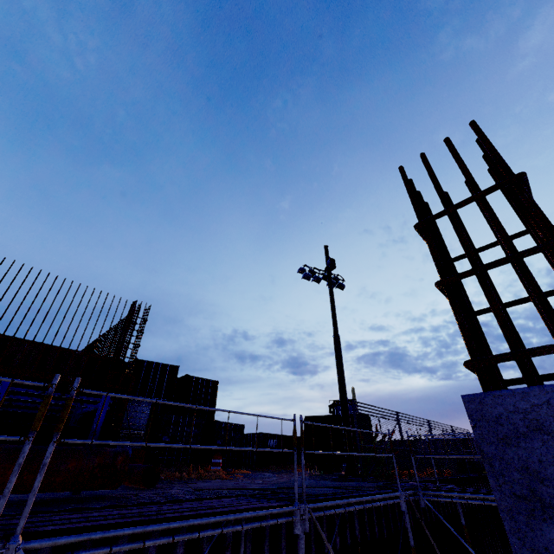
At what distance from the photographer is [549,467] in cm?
87

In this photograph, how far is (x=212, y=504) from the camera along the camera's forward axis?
451cm

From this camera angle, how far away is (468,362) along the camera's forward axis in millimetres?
1161

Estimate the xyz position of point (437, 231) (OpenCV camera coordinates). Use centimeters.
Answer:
(116, -33, 200)

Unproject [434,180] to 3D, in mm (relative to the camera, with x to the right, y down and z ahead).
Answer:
(954, -583, 1673)

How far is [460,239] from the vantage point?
1.43 m

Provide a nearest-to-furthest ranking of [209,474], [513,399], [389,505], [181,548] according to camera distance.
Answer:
[513,399], [181,548], [389,505], [209,474]

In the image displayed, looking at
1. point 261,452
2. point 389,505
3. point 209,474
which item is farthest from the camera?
point 261,452

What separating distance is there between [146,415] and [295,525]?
9.74 m

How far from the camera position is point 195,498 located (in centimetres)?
520

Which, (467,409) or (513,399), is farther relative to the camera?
(467,409)

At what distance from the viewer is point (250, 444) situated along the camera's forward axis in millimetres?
22797

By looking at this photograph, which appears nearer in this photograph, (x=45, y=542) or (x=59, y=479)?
(x=45, y=542)

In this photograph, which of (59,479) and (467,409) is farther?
(59,479)

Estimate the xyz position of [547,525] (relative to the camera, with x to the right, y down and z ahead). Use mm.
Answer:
(811, 746, 830)

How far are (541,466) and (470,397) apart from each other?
0.25m

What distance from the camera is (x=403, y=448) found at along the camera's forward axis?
1255 cm

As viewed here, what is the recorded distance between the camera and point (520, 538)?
86 cm

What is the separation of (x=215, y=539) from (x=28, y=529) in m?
3.70

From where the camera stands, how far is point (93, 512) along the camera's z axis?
12.0 feet

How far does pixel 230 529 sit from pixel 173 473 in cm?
817

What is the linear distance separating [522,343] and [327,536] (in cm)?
838

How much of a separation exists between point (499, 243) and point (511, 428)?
117 cm
